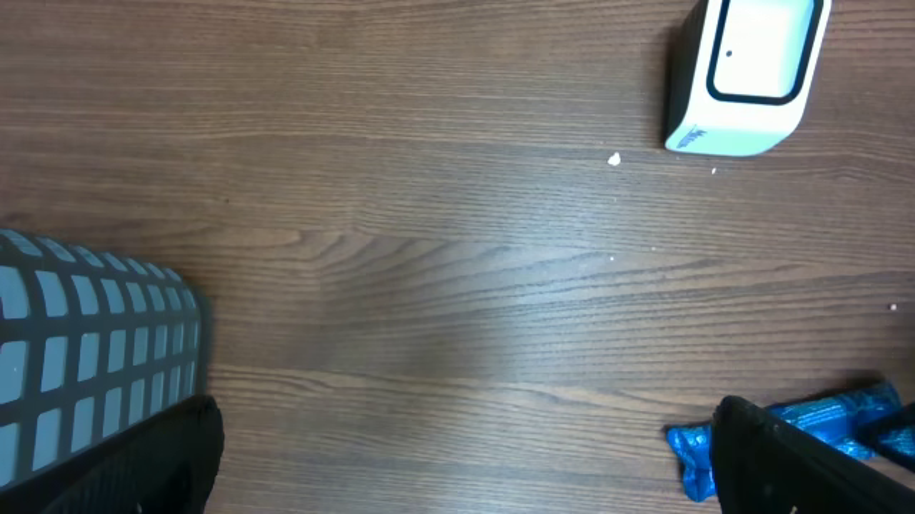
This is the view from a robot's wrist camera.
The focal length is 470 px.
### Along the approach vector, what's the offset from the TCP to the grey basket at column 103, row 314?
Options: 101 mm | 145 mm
145 mm

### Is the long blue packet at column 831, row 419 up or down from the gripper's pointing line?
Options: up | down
down

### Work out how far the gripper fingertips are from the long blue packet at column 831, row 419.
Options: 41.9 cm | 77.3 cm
41.9 cm

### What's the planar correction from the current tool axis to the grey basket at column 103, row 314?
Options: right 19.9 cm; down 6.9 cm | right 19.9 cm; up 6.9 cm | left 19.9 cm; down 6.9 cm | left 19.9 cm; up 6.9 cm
left 19.9 cm; down 6.9 cm

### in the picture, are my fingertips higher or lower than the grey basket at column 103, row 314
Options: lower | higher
lower

